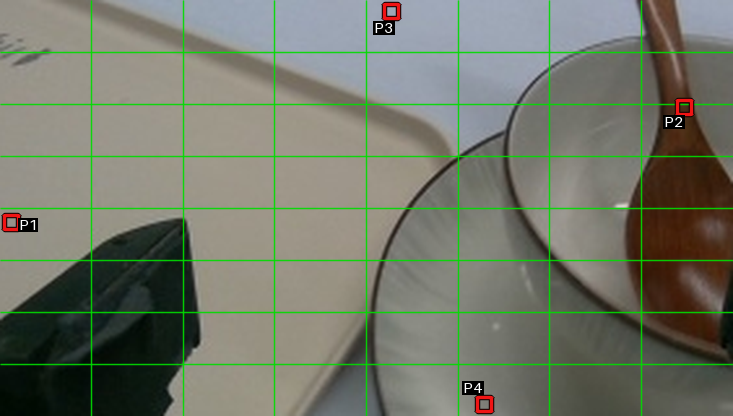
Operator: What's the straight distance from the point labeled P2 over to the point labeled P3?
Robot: The 3D distance between the point labeled P2 and the point labeled P3 comes to 7.7 inches.
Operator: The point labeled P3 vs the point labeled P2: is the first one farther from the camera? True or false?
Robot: True.
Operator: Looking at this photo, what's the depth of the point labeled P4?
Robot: The depth of the point labeled P4 is 7.0 inches.
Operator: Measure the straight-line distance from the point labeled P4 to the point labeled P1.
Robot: Going straight from the point labeled P4 to the point labeled P1 covers 8.4 inches.
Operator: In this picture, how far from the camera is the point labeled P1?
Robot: In this image, the depth of the point labeled P1 is roughly 10.0 inches.
